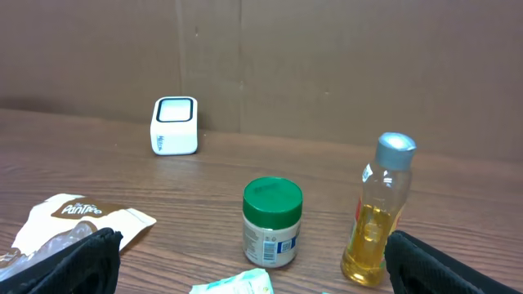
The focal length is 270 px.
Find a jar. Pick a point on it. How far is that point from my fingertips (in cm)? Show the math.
Where the fingertips would meet: pixel (258, 243), depth ≈ 9.5 cm
Jar: pixel (273, 196), depth ≈ 28.4 cm
Ahead = object depth − fingertip depth = 28.4 − 9.5 = 18.9 cm
Right of the fingertips ≈ 1.5 cm
Down from the fingertips ≈ 1.9 cm
Distance = √(ahead² + right² + down²) = √(18.9² + 1.5² + 1.9²) = 19.1 cm
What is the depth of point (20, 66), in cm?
71.9
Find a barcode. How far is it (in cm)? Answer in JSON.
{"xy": [270, 245], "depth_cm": 28.0}
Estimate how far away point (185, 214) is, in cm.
38.0
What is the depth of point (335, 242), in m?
0.341
